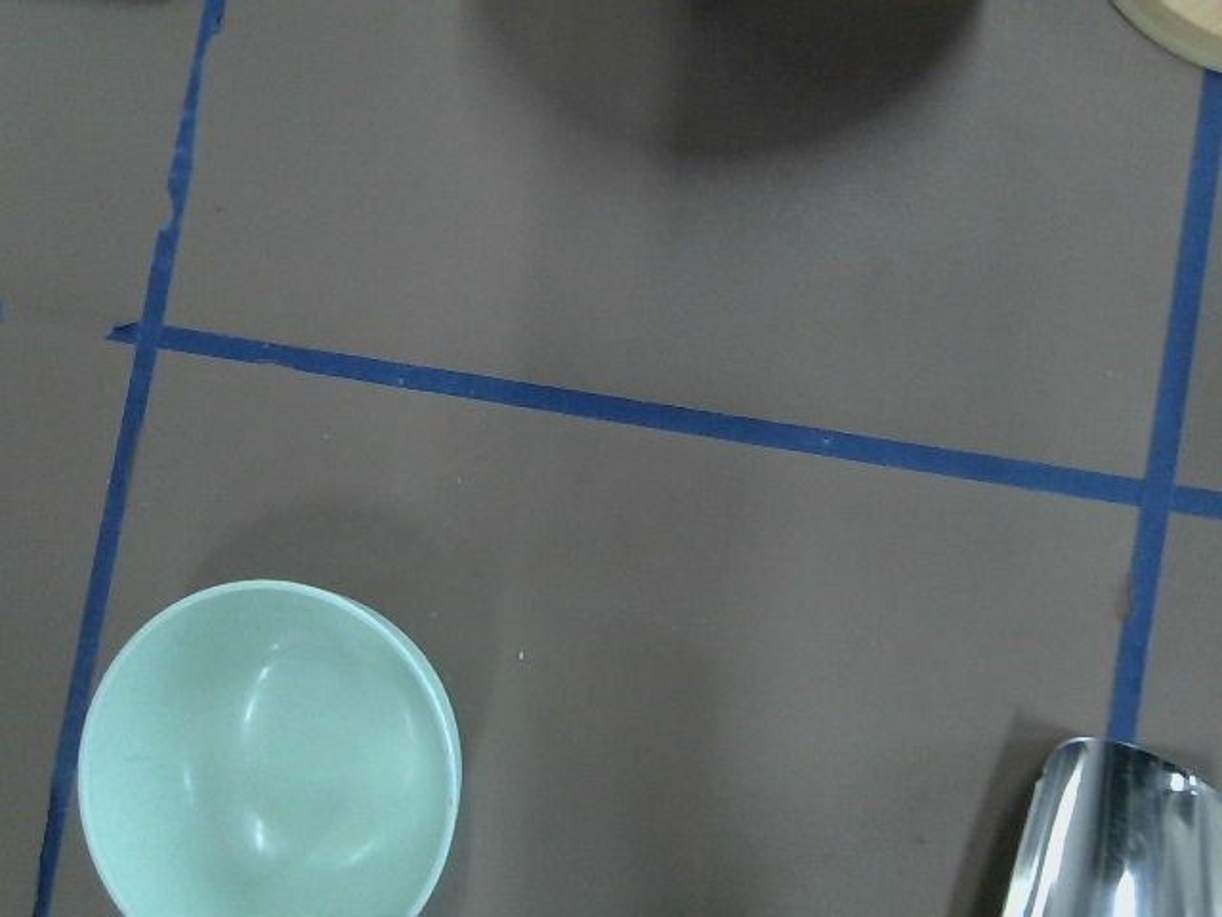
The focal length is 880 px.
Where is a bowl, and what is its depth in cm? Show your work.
Position in the image: (273, 763)
Endpoints: (81, 748), (459, 748)
Size in the image = 459 - 81 = 378 px
Real size ≈ 13.9 cm
Depth = focal length × real size / size in the image = 880 × 13.9 / 378 = 32.4 cm
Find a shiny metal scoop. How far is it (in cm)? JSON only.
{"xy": [1121, 835], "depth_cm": 29.9}
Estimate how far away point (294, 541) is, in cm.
36.1
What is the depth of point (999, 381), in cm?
32.8
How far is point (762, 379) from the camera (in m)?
0.339
